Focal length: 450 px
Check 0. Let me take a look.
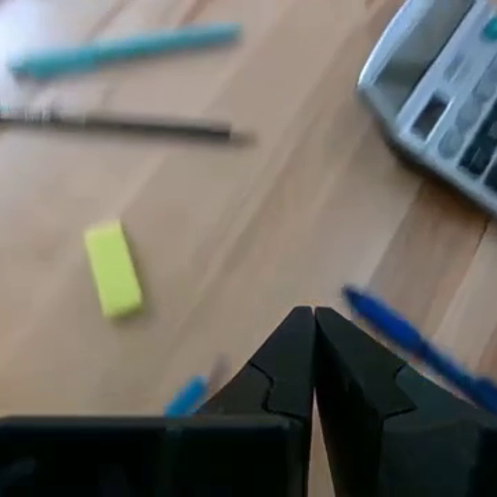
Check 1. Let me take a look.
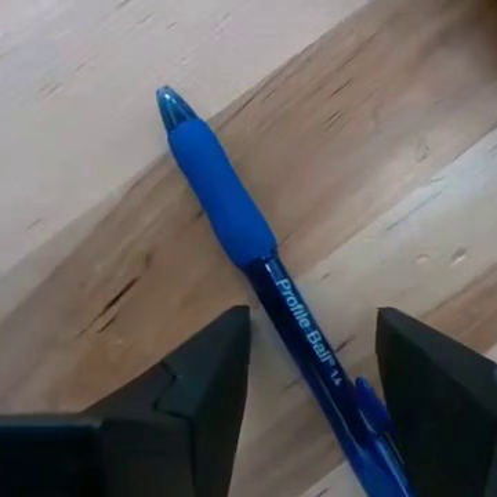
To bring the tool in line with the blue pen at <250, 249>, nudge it left.
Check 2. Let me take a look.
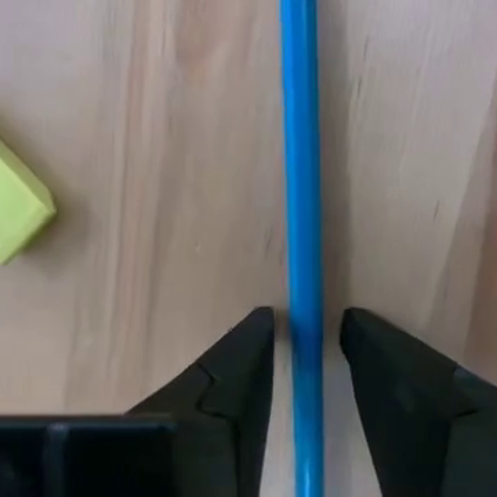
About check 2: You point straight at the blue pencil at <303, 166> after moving 0.5 cm left and 4.1 cm up.
